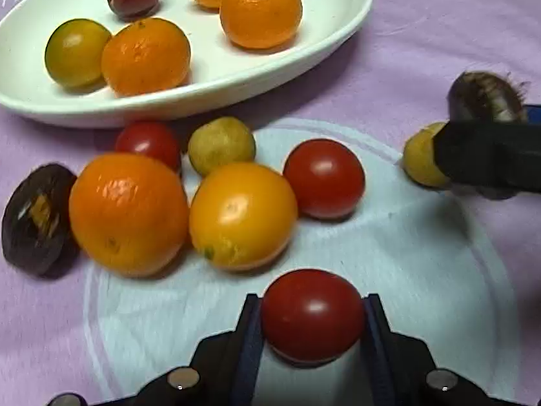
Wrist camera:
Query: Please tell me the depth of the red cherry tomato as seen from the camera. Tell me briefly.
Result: It's 4.1 in away.
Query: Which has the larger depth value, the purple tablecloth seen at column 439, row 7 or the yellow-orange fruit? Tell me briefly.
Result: The purple tablecloth is the more distant one.
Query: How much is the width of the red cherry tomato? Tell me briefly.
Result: Probably around 1.2 in.
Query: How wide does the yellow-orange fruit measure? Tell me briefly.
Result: Maybe 1.3 in.
